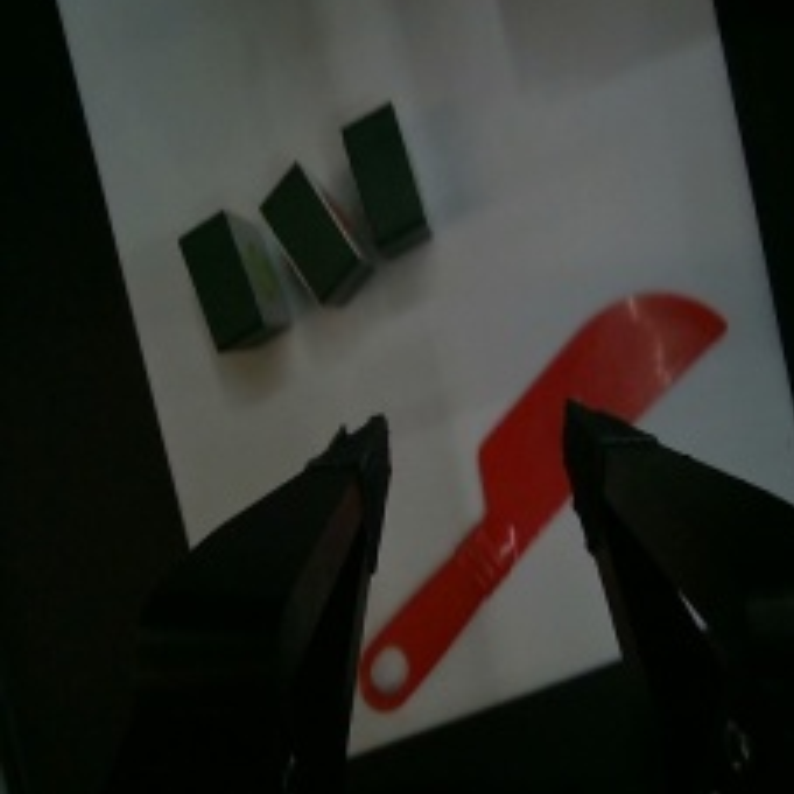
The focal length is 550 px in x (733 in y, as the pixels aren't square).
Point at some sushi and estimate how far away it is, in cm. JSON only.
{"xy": [306, 243], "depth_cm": 20.2}
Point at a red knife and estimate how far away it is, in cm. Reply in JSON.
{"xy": [631, 376], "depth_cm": 23.6}
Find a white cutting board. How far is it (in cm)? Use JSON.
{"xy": [561, 173], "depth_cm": 23.4}
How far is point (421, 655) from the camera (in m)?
0.24
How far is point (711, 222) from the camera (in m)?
0.23
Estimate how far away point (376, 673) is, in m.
0.24
